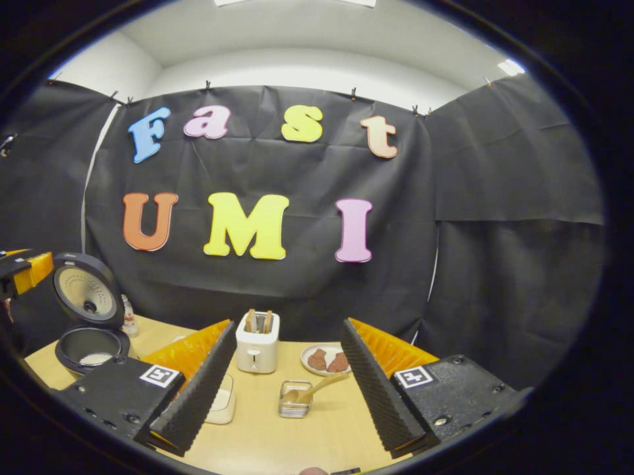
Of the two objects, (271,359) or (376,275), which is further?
(376,275)

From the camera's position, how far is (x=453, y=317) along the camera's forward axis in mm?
772

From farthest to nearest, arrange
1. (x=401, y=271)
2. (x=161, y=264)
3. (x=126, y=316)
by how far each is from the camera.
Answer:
(x=401, y=271) > (x=161, y=264) > (x=126, y=316)

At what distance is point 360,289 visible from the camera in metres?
0.934

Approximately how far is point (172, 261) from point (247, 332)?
55.0 cm

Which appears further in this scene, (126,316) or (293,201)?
(293,201)

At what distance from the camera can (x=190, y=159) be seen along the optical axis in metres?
0.826

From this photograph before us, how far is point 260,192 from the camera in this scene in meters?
0.902

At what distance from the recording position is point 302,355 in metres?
0.641

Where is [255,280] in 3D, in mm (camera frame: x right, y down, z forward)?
(-258, 211, 868)

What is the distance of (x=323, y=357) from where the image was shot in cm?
63.8

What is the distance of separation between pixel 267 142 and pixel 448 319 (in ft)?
4.181

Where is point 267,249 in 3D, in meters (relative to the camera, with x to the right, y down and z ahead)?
(-0.212, 0.056, 0.891)

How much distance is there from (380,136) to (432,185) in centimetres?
39.7

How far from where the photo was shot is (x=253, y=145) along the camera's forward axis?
0.887m

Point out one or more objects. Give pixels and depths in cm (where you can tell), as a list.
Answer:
- cooker (90, 346)
- wooden table (284, 442)
- small bottle (127, 316)
- wooden spoon (321, 386): 34.3 cm
- white toaster (257, 343): 50.7 cm
- wire chopstick holder (294, 399)

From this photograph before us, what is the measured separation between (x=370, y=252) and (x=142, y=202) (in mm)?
1111

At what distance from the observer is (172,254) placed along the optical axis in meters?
0.793
